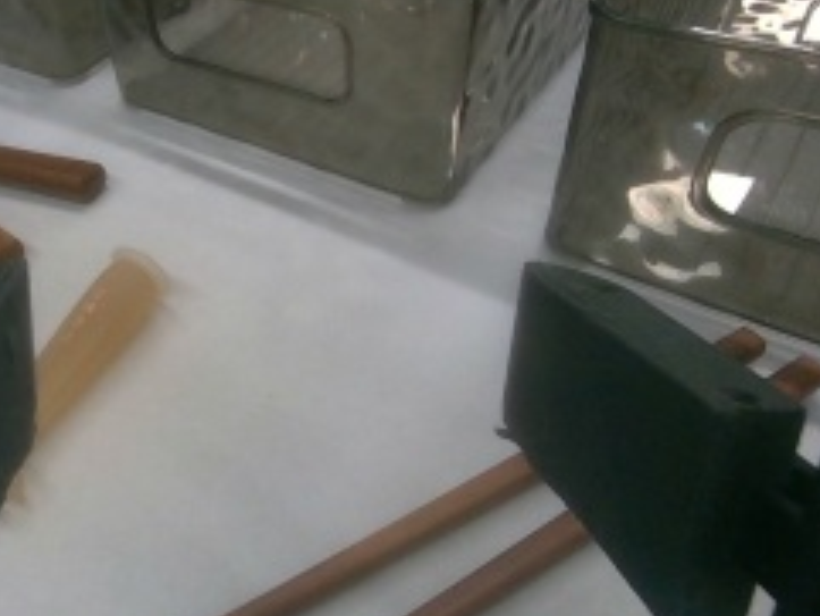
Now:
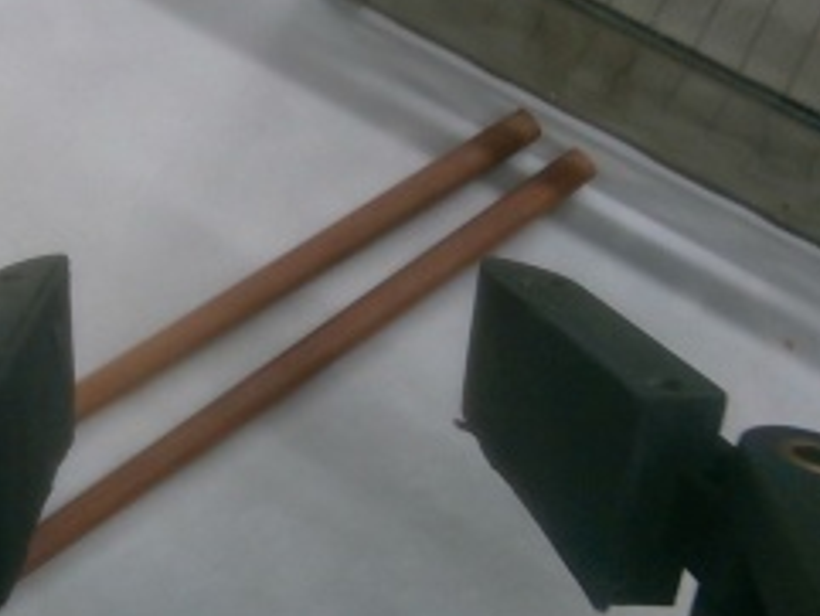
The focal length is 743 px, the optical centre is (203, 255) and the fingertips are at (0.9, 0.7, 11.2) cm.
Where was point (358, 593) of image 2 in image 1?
out of view
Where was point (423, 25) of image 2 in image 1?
[641, 273]
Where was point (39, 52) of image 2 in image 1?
[333, 297]
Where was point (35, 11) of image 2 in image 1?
[328, 272]
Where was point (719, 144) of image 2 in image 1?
out of view
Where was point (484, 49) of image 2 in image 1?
[698, 288]
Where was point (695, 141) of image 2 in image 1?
out of view
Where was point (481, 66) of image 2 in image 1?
[699, 301]
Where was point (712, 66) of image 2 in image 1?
out of view
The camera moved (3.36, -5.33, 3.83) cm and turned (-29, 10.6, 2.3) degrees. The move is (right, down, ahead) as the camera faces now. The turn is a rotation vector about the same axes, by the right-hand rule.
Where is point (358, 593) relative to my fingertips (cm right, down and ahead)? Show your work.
In image 1: out of view, so can't triangulate
Depth ≈ 13.2 cm
Right of the camera = (x - centre x) · depth / focal length = (358 - 203) · 13.2 / 743 = 2.8 cm
Down from the camera = (y - centre y) · depth / focal length = (593 - 255) · 13.2 / 743 = 6.0 cm
From the fingertips = (right, down, depth) - fingertips = (2.8, 6.0, 13.2) - (0.9, 0.7, 11.2) = (1.9, 5.3, 2.0) cm
Between the fingers? no
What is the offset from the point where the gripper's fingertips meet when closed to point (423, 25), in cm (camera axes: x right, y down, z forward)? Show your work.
In image 1: (641, 273)
Lens distortion: small
With the camera's turn undone = (641, 273) rotated by (29, -10.6, -2.3) degrees = (505, -134)
Shift in y = -134 - 25 = -159 px
Pixels from centre = -134 - 255 = -389 px
Depth = (focal length · move down - pixels from centre · move ahead) / shift = (743 · (-5.33) - (-389) · 3.83) / (-159) = (-3960.19 - (-1489.87)) / (-159) = -2470.32 / (-159) = 15.5 cm
Right of the camera = (x - centre x) · depth / focal length = (423 - 203) · 15.5 / 743 = 4.6 cm
Down from the camera = (y - centre y) · depth / focal length = (25 - 255) · 15.5 / 743 = -4.8 cm
From the fingertips = (right, down, depth) - fingertips = (4.6, -4.8, 15.5) - (0.9, 0.7, 11.2) = (3.7, -5.5, 4.3) cm
Between the fingers? no
